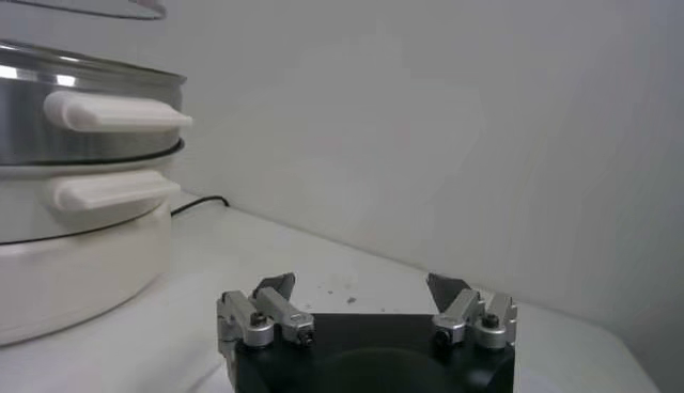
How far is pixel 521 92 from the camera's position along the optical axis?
0.453 m

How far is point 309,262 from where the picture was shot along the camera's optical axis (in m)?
0.503

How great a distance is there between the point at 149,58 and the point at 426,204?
57.4 cm

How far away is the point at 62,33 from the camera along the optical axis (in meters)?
0.709

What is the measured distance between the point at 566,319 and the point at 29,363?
588 millimetres

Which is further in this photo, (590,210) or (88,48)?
(88,48)

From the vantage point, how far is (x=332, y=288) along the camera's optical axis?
44.4cm

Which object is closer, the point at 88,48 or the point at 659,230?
the point at 659,230

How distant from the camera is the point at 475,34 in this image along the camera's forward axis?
458 millimetres

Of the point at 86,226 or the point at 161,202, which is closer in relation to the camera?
the point at 86,226

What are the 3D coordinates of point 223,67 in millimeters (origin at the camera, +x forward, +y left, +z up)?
(599, 210, 224)

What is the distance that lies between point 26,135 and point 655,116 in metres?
0.604

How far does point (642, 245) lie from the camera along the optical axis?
44.1cm

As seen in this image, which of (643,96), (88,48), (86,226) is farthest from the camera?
(88,48)

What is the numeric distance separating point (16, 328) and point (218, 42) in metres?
0.494

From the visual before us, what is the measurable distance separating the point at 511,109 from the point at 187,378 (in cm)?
47.0

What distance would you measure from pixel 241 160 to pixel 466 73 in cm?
39.6

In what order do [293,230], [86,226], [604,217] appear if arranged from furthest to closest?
[293,230], [604,217], [86,226]

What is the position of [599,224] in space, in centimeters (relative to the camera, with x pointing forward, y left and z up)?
(45.3, -33.0, -3.5)

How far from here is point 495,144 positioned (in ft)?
1.563

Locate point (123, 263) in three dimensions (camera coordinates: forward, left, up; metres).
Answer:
(0.315, 0.202, -0.059)

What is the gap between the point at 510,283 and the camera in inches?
20.02

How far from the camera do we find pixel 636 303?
17.97 inches
